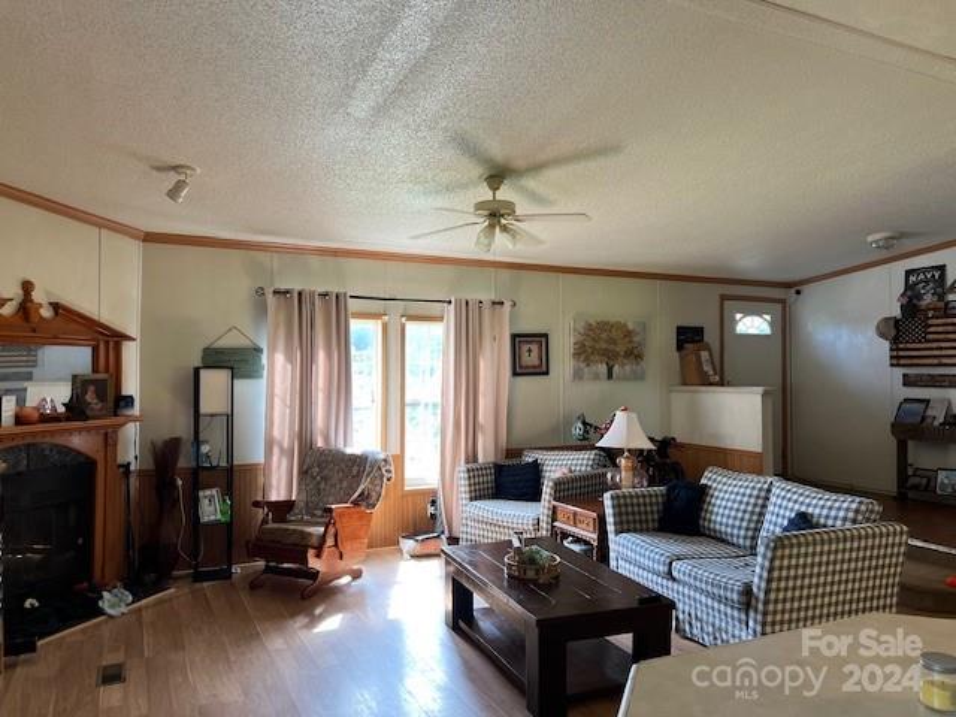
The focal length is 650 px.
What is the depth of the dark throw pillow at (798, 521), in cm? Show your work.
Endpoints: (781, 529), (815, 525)
Real size ≈ 17.7 cm
Apparent size = sqrt((815 - 781)^2 + (529 - 525)^2) = 34 px
Distance from the camera = focal length * real size / apparent size = 650 * 17.7 / 34 = 338.4 cm
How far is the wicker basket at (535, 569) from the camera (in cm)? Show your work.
Endpoints: (504, 569), (560, 569)
Real size ≈ 28.1 cm
Apparent size = 560 - 504 = 56 px
Distance from the camera = focal length * real size / apparent size = 650 * 28.1 / 56 = 326.2 cm
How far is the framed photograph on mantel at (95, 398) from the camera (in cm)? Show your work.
Endpoints: (92, 373), (92, 418)
Real size ≈ 29.5 cm
Apparent size = 418 - 373 = 45 px
Distance from the camera = focal length * real size / apparent size = 650 * 29.5 / 45 = 426.1 cm
